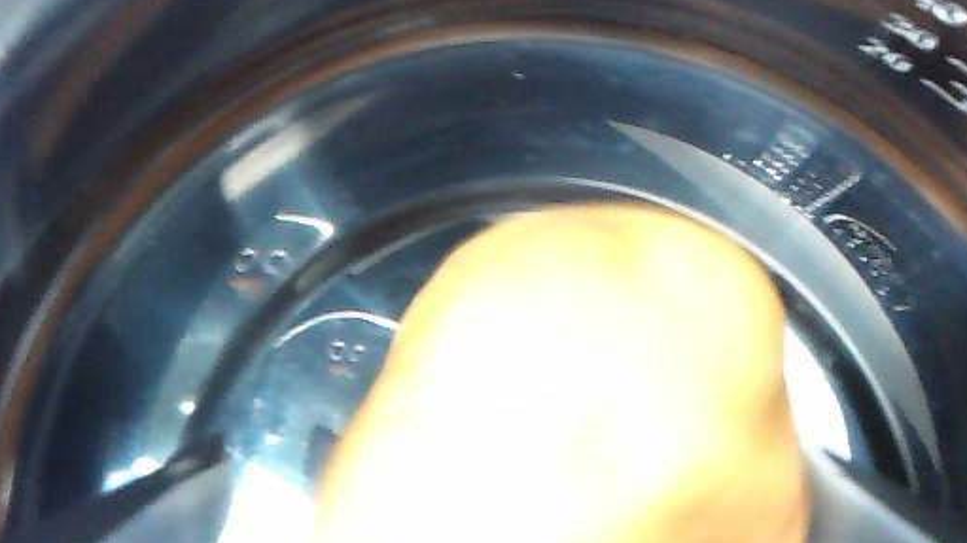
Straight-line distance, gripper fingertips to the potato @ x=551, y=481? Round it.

Roughly 0.04 m

